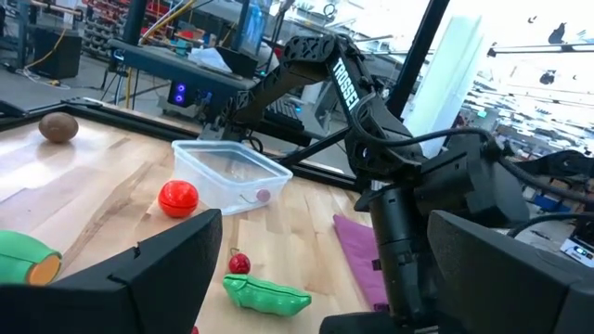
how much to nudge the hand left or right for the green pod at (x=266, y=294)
45 millimetres to the left or so.
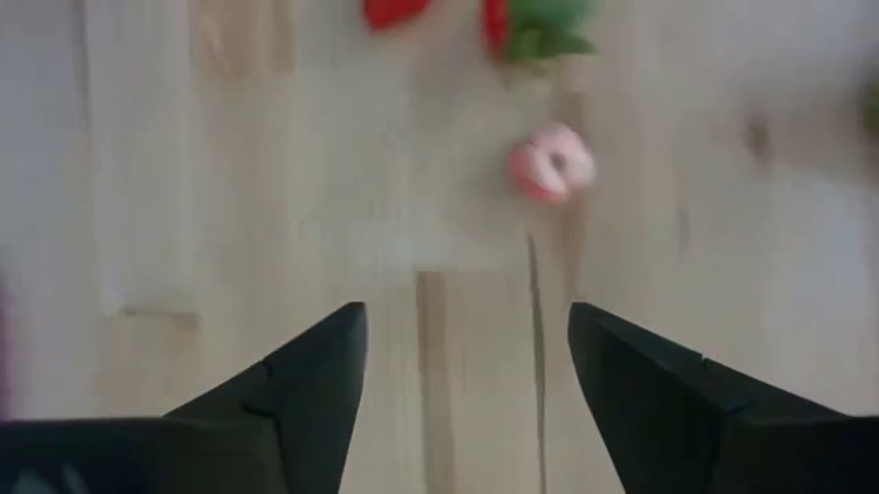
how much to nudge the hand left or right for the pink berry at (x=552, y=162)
27 millimetres to the right or so.
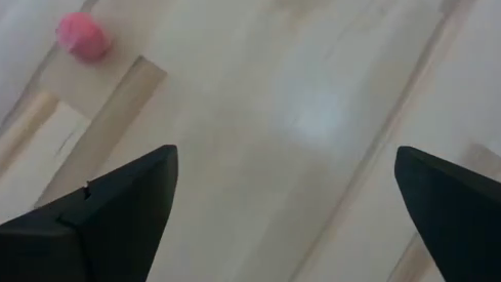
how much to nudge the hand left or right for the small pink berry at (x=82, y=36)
121 millimetres to the left or so.
